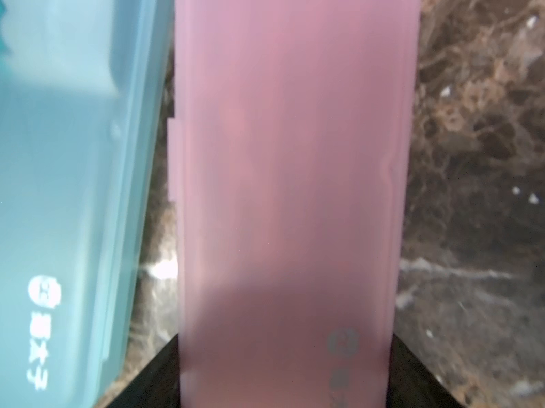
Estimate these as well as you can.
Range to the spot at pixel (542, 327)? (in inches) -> 3.6 inches.
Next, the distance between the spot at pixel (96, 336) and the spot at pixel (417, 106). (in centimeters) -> 15.2 centimeters.
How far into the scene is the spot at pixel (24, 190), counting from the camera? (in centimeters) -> 9.1 centimeters.
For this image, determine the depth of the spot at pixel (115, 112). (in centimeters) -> 8.7 centimeters.
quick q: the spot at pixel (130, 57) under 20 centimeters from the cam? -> Yes.
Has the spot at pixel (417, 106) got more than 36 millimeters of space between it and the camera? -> Yes.
